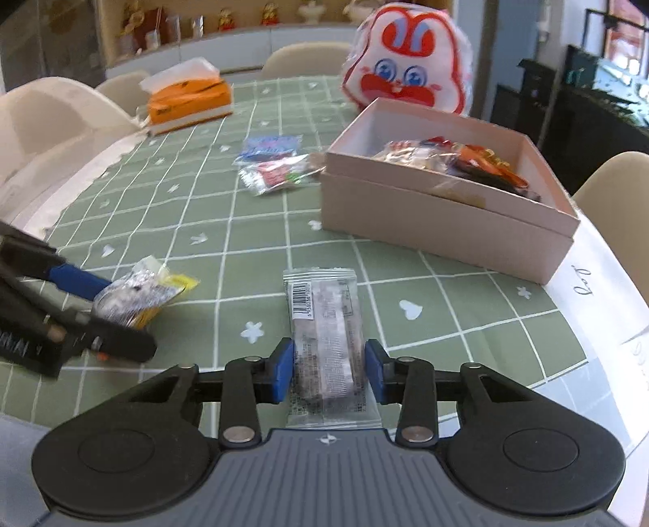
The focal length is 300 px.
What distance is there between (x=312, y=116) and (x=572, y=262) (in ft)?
1.449

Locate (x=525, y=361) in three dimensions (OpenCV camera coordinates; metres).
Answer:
(0.128, 0.057, 0.160)

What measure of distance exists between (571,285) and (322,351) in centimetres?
23.4

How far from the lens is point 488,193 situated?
179mm

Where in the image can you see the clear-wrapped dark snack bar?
(324, 345)

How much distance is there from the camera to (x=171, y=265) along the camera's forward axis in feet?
0.717

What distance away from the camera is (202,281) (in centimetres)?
20.7

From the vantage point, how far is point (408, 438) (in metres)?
0.055

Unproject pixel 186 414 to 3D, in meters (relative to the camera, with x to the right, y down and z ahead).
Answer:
(-0.036, 0.035, 0.064)

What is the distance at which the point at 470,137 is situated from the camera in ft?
1.044

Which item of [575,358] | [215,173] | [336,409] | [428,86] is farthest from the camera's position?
[428,86]

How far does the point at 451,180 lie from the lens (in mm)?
184

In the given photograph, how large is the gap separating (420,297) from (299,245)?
101mm

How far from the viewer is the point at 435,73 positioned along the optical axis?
0.368 meters

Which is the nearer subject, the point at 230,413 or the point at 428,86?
the point at 230,413

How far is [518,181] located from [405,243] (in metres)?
0.164

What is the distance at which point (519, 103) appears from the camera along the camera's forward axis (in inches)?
62.38

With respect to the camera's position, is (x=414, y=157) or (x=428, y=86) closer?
(x=414, y=157)
